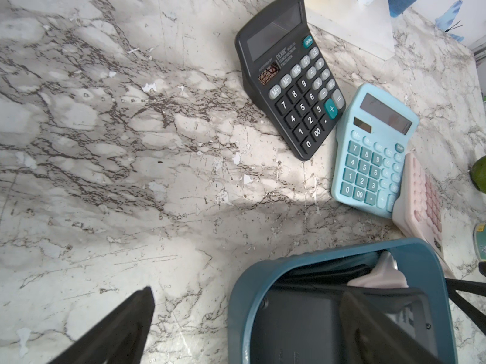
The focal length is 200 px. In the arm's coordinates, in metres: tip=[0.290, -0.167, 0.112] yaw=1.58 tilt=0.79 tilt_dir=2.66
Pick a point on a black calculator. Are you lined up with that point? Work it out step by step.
Black calculator: at (291, 86)
Spot straight below the gripper: (198, 267)
Error right in the picture ≈ 0.090 m
Error up in the picture ≈ 0.180 m
Picture right, in the arm's axes = (cos(yaw), sin(yaw)) = (cos(1.58), sin(1.58)) = (-0.009, 1.000)
Picture up, in the arm's axes = (-sin(yaw), cos(yaw)) = (-1.000, -0.009)
Move = error right × picture right + error up × picture up = 0.090 × (-0.009, 1.000) + 0.180 × (-1.000, -0.009) = (-0.181, 0.088) m
Goal = tip + move = (0.290, -0.167) + (-0.181, 0.088) = (0.109, -0.079) m
Distance to move = √((-0.181)² + 0.088²) = 0.201 m
Lined up (within 0.02 m)? 0.201 ≥ 0.02, so no
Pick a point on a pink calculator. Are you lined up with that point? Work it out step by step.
Pink calculator: at (416, 216)
Spot straight below the gripper: (198, 267)
Error right in the picture ≈ 0.264 m
Error up in the picture ≈ 0.047 m
Picture right, in the arm's axes = (cos(yaw), sin(yaw)) = (cos(1.58), sin(1.58)) = (-0.009, 1.000)
Picture up, in the arm's axes = (-sin(yaw), cos(yaw)) = (-1.000, -0.009)
Move = error right × picture right + error up × picture up = 0.264 × (-0.009, 1.000) + 0.047 × (-1.000, -0.009) = (-0.049, 0.264) m
Goal = tip + move = (0.290, -0.167) + (-0.049, 0.264) = (0.241, 0.097) m
Distance to move = √((-0.049)² + 0.264²) = 0.269 m
Lined up (within 0.02 m)? 0.269 ≥ 0.02, so no
